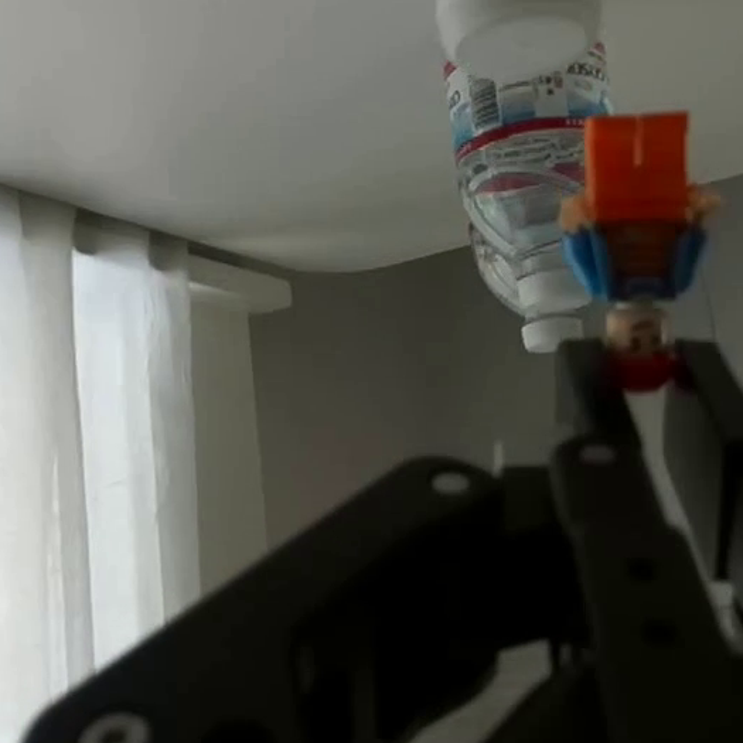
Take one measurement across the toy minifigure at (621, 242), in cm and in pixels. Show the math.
True size ≈ 2.2 cm
Opposite edges: (563, 227), (697, 262)
Size in pixels = √((697 - 563)² + (262 - 227)²) = 138 px
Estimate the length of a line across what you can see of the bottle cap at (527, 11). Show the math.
True size ≈ 2.7 cm
Opposite edges: (439, 26), (598, 0)
Size in pixels = √((598 - 439)² + (26 - 0)²) = 161 px
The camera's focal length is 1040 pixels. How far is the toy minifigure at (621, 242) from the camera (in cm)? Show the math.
Distance = focal length · true size / size in pixels = 1040 · 2.2 / 138 = 16.6 cm
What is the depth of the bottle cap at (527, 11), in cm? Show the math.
Distance = focal length · true size / size in pixels = 1040 · 2.7 / 161 = 17.4 cm
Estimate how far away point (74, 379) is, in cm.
74.6
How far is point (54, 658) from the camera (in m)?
0.698
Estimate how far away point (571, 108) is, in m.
0.375
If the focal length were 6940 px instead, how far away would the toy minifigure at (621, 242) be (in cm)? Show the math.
Distance = focal length · true size / size in pixels = 6940 · 2.2 / 138 = 110.6 cm
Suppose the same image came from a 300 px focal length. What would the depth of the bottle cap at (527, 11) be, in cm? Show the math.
Distance = focal length · true size / size in pixels = 300 · 2.7 / 161 = 5.0 cm
